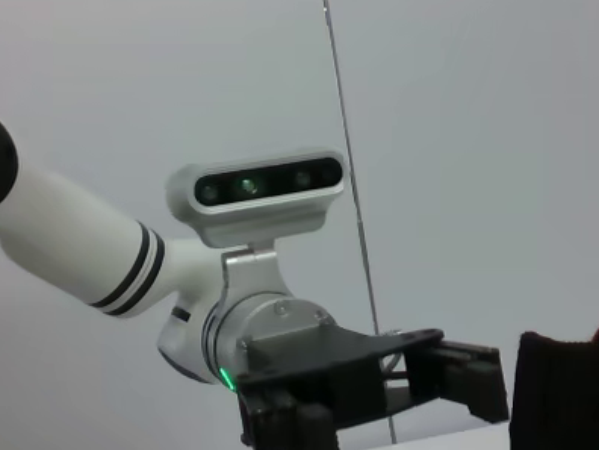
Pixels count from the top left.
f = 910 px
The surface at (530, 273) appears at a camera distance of 34.3 inches.
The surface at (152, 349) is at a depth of 32.7 inches.
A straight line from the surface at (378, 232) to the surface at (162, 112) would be 8.9 inches long.
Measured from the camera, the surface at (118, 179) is 32.7 inches away.
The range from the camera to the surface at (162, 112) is 32.7 inches.
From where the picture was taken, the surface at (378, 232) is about 33.7 inches away.
